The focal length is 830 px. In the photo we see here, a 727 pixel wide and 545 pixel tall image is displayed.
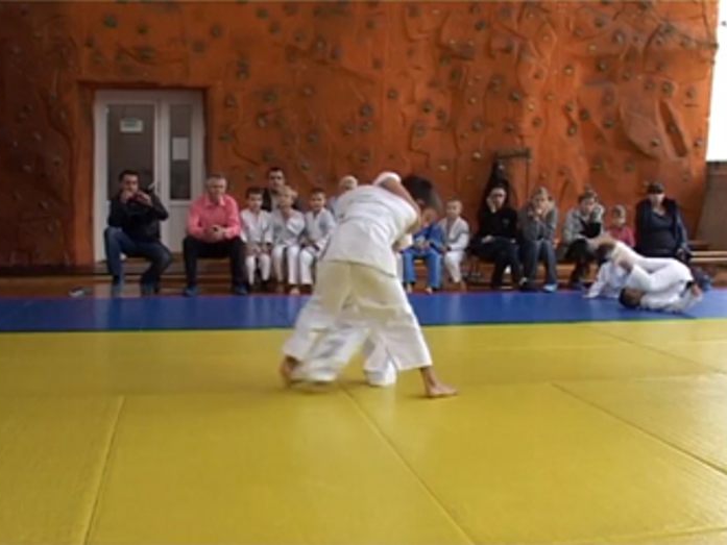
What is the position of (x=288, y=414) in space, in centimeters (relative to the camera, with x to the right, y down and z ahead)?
(-34, 64, 377)

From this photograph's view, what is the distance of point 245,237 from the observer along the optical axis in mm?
8838

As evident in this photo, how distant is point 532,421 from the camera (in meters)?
3.66

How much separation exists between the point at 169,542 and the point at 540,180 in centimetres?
1064

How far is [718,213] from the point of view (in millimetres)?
12743

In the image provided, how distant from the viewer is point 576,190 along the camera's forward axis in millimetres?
12514

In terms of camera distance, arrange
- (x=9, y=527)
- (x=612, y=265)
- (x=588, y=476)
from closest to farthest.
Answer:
(x=9, y=527), (x=588, y=476), (x=612, y=265)

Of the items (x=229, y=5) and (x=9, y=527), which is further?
(x=229, y=5)

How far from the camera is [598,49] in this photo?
12570mm

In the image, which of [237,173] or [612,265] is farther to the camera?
[237,173]

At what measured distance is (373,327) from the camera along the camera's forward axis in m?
4.23

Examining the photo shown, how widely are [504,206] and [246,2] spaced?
4.68 metres

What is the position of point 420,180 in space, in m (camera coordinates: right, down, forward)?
(0.30, -0.48, 4.39)

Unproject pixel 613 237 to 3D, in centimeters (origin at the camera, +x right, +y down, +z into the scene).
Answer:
(294, -42, 978)

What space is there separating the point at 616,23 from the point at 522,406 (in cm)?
1025

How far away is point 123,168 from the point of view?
12.0 meters

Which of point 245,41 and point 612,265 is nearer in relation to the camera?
point 612,265

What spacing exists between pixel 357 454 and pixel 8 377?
2.25 metres

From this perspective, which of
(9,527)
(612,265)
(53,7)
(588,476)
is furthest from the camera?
(53,7)

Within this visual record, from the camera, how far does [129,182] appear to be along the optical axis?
8482mm

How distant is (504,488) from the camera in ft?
9.26

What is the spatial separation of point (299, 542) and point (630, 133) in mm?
11570

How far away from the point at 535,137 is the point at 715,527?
1030 centimetres
